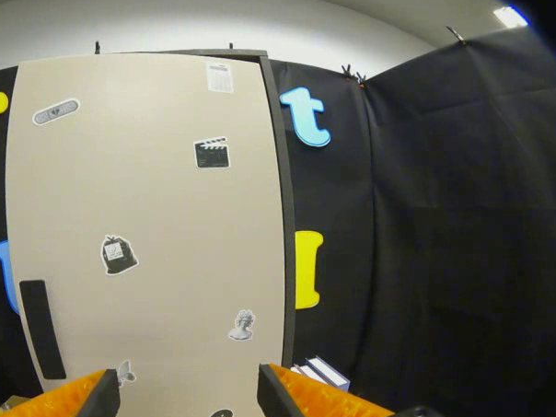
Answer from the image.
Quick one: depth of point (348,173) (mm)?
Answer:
Roughly 1069 mm.
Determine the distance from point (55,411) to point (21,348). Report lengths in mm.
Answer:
Roughly 862 mm.
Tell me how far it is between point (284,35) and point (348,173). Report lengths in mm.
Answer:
Roughly 710 mm.
